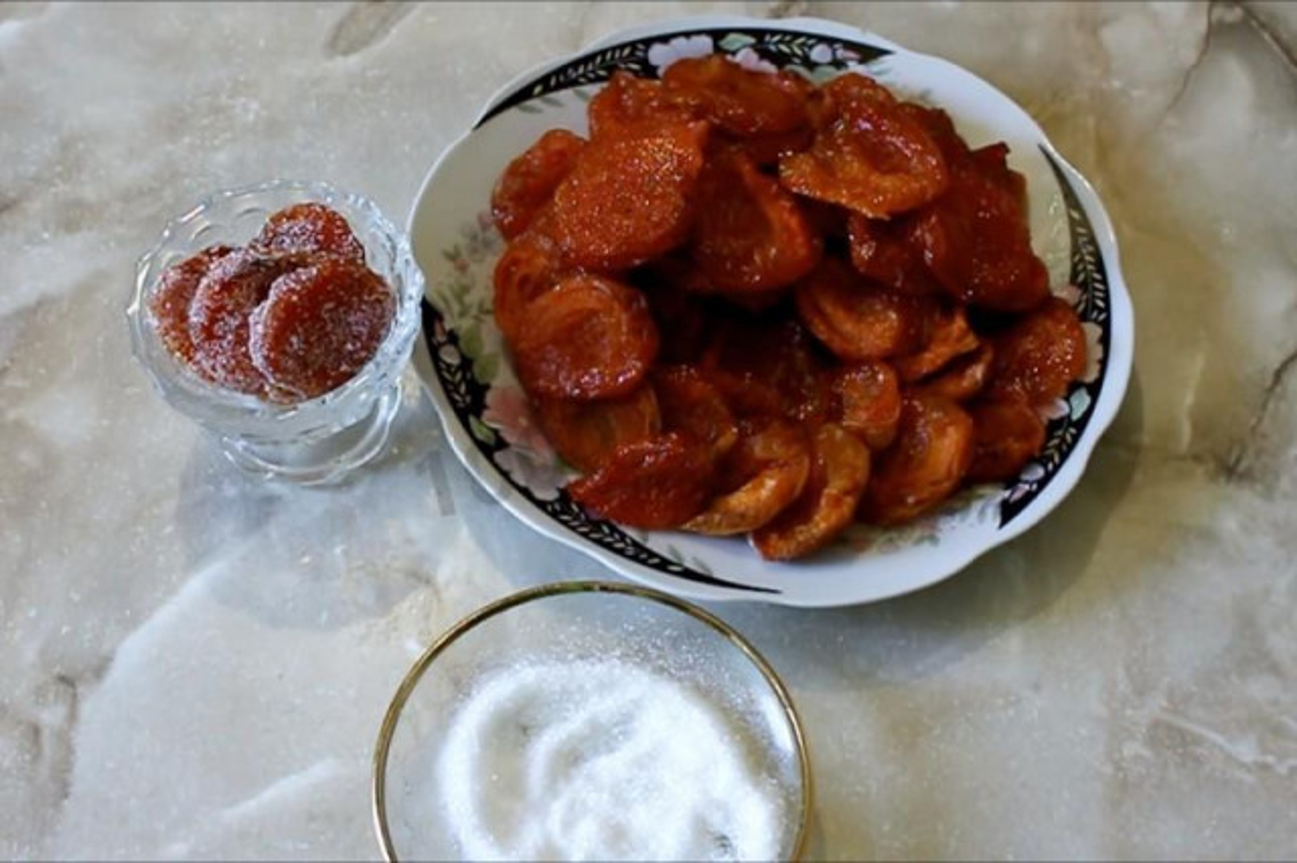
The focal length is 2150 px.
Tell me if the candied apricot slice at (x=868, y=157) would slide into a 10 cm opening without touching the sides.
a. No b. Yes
b
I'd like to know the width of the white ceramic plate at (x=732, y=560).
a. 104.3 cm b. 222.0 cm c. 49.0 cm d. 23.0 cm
d
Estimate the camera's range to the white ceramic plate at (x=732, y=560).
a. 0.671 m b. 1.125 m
a
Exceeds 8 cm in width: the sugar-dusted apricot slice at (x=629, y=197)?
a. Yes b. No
b
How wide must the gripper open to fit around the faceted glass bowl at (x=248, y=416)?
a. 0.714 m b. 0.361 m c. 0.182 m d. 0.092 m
d
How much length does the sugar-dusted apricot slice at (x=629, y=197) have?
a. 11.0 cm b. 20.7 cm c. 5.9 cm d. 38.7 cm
c
